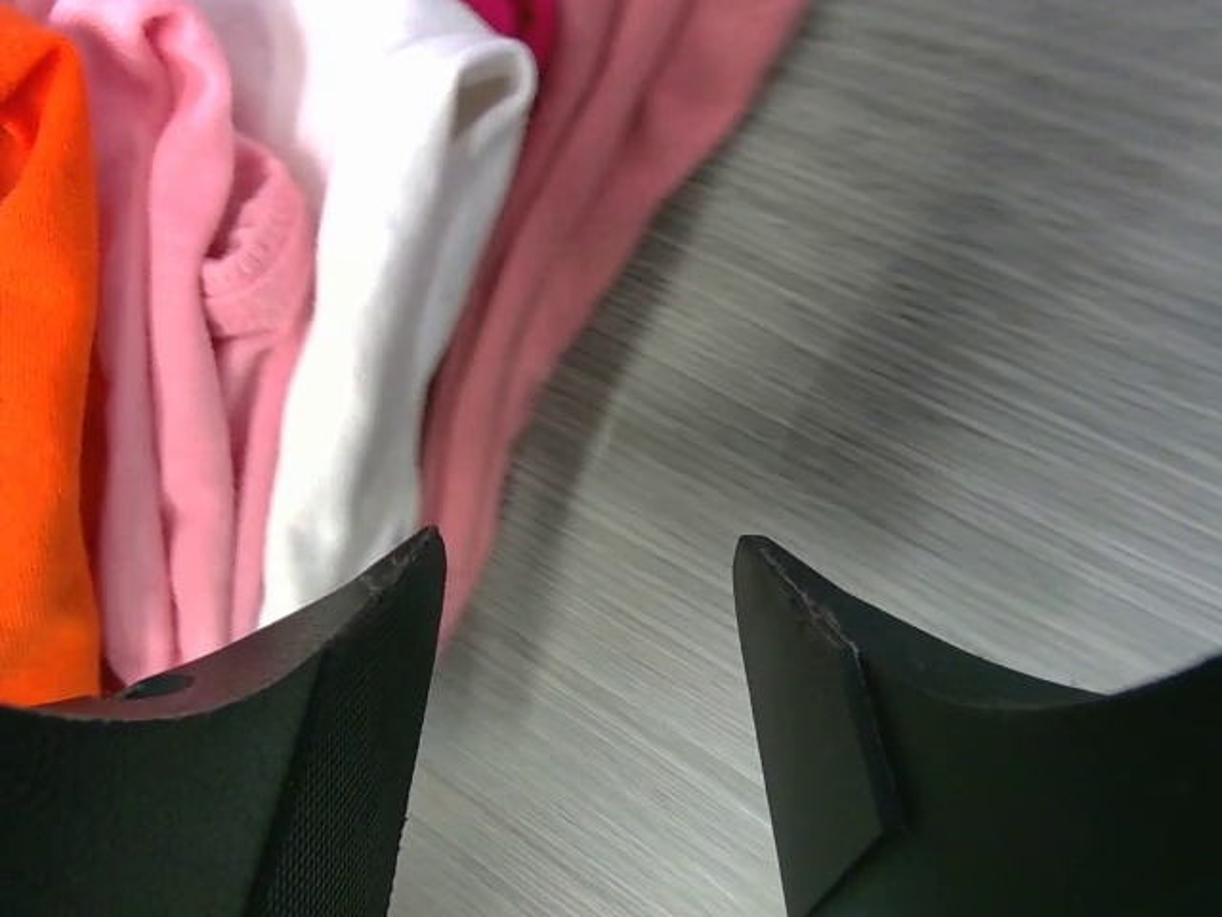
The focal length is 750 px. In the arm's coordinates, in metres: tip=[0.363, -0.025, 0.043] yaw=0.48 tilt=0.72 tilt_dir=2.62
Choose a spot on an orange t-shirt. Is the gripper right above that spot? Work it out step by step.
Orange t-shirt: at (48, 199)
Where the gripper would land: (653, 506)
Gap right in the picture: about -0.096 m
Gap up in the picture: about 0.068 m
Picture right, in the arm's axes = (cos(yaw), sin(yaw)) = (cos(0.48), sin(0.48)) = (0.887, 0.462)
Picture up, in the arm's axes = (-sin(yaw), cos(yaw)) = (-0.462, 0.887)
Move = gap right * picture right + gap up * picture up = -0.096 * (0.887, 0.462) + 0.068 * (-0.462, 0.887) = (-0.117, 0.016) m
Goal = tip + move = (0.363, -0.025) + (-0.117, 0.016) = (0.246, -0.009) m
Distance to move = sqrt((-0.117)^2 + 0.016^2) = 0.118 m
Lined up (within 0.02 m)? 0.118 >= 0.02, so no
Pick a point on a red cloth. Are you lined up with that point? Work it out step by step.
Red cloth: at (655, 77)
Where the gripper would land: (653, 506)
Gap right in the picture: about 0.005 m
Gap up in the picture: about 0.089 m
Picture right, in the arm's axes = (cos(yaw), sin(yaw)) = (cos(0.48), sin(0.48)) = (0.887, 0.462)
Picture up, in the arm's axes = (-sin(yaw), cos(yaw)) = (-0.462, 0.887)
Move = gap right * picture right + gap up * picture up = 0.005 * (0.887, 0.462) + 0.089 * (-0.462, 0.887) = (-0.037, 0.081) m
Goal = tip + move = (0.363, -0.025) + (-0.037, 0.081) = (0.326, 0.056) m
Distance to move = sqrt((-0.037)^2 + 0.081^2) = 0.089 m
Lined up (within 0.02 m)? 0.089 >= 0.02, so no
